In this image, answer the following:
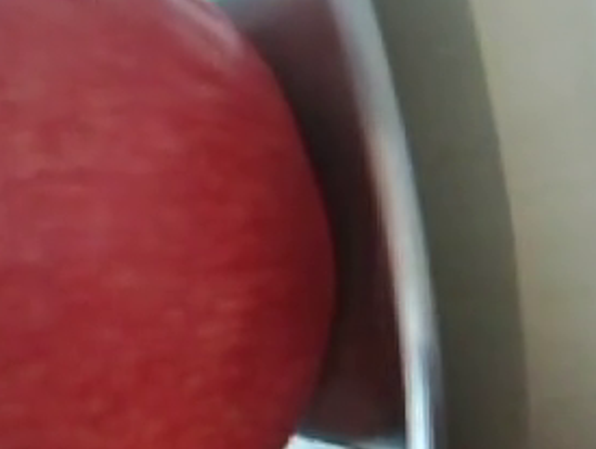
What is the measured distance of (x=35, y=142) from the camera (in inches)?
3.78

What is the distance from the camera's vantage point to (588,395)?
4.06 inches

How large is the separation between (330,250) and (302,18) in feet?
0.087

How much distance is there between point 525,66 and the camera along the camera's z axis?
0.343 feet

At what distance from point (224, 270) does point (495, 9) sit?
37 mm

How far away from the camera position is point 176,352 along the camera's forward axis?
98mm

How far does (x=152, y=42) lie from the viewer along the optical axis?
103 mm

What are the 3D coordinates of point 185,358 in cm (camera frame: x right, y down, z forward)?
(-1.0, 1.2, 9.9)

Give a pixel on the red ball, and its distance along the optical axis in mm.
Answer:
(3, 276), 94 mm

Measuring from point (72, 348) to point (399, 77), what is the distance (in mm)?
47

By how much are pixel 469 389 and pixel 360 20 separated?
41 millimetres

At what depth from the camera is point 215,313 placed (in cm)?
10.0

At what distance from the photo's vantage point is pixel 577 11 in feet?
0.324

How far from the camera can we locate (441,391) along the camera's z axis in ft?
0.347

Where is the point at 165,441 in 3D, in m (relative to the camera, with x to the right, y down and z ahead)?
(-0.012, 0.020, 0.098)
